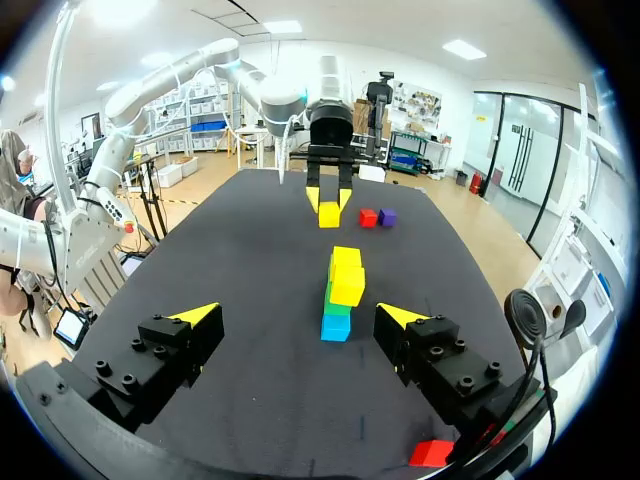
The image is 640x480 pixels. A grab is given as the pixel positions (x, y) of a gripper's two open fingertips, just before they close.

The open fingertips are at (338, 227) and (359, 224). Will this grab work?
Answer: No

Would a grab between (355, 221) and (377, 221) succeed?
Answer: Yes

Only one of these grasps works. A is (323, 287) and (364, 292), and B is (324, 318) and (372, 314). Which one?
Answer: A

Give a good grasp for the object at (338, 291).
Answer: [[320, 283], [366, 287]]

